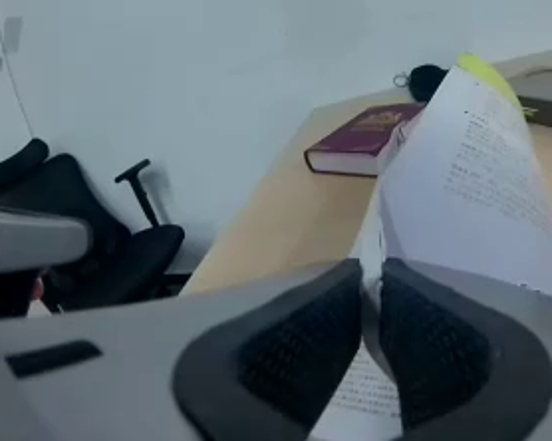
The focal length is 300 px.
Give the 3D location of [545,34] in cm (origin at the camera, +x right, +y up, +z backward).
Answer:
(84.6, 55.1, -56.8)

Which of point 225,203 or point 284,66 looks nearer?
point 284,66

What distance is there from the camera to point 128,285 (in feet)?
3.748

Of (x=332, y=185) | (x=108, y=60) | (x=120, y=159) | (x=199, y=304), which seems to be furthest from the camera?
(x=120, y=159)

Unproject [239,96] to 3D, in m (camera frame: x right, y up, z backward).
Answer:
(-0.147, 0.427, -1.033)

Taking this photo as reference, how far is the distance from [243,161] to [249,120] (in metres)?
0.175

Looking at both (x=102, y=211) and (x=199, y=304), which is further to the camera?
(x=102, y=211)

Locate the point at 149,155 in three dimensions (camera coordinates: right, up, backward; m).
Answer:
(-0.553, 0.251, -1.321)

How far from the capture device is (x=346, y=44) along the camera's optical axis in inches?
32.08

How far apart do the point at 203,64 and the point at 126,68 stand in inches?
14.50

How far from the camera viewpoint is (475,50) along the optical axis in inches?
27.11

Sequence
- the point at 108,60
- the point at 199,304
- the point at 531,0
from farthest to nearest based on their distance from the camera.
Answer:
the point at 108,60
the point at 531,0
the point at 199,304

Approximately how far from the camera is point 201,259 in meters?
1.597

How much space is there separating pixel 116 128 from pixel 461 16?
4.748 feet

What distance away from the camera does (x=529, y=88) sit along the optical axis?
0.350 m

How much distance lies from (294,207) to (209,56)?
0.794 metres

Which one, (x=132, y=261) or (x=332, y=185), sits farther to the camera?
(x=132, y=261)

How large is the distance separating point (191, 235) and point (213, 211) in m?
0.215

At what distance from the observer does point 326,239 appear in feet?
1.205

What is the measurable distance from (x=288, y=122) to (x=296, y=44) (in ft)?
0.900

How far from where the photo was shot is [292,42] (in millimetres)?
865

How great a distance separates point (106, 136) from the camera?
4.407ft

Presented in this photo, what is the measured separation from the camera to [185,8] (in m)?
0.905
